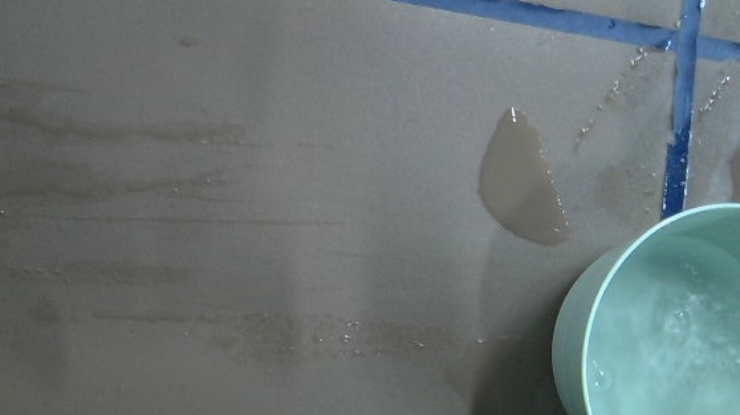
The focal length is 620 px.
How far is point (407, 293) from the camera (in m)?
0.261
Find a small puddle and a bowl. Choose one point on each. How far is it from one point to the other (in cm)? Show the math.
Small puddle: at (521, 195), depth ≈ 26.7 cm
Bowl: at (581, 355), depth ≈ 22.7 cm
Offset in the image plane ≈ 6.5 cm
Depth offset = 26.7 − 22.7 = 4.0 cm
Distance = √(offset in the image plane² + depth offset²) = √(6.5² + 4.0²) = 7.6 cm
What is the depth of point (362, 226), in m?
0.258
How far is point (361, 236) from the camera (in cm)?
25.8
